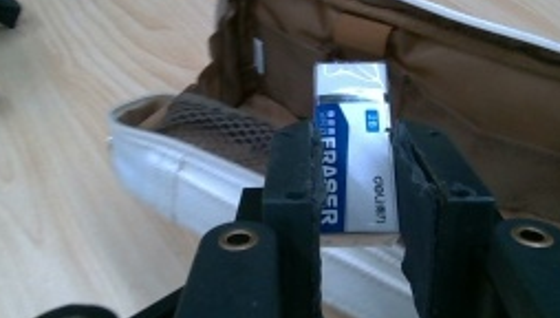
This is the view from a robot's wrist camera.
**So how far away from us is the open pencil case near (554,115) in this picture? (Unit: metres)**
About 0.180m.

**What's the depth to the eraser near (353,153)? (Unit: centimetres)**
About 10.2cm.

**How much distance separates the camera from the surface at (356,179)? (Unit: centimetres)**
About 9.7cm.

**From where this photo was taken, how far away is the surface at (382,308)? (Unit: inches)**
About 6.1in.

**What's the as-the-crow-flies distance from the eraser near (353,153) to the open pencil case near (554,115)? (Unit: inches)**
About 4.8in.

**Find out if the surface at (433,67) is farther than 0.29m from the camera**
No.

